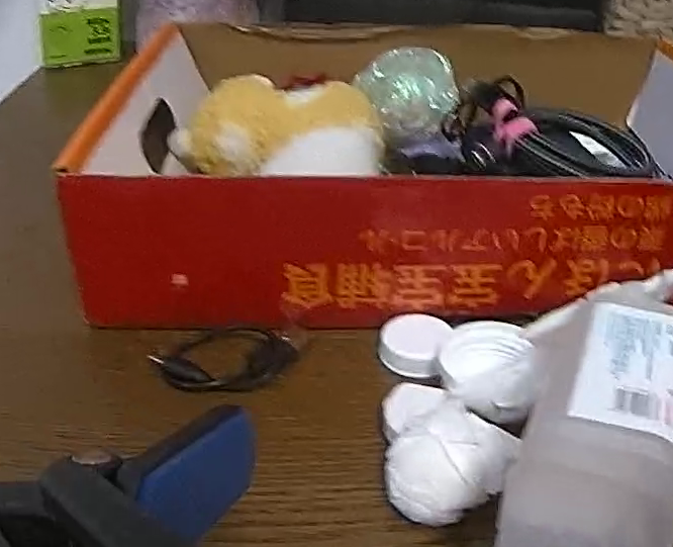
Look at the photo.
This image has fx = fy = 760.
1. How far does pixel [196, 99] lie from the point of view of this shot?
46.1 centimeters
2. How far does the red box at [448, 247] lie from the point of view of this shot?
28.7 centimeters
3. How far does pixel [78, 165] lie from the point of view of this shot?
28.5 centimeters
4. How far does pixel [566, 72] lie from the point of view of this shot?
47.7 centimeters
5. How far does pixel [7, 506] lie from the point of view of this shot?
9.2 centimeters
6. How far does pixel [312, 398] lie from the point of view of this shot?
27.9 centimeters
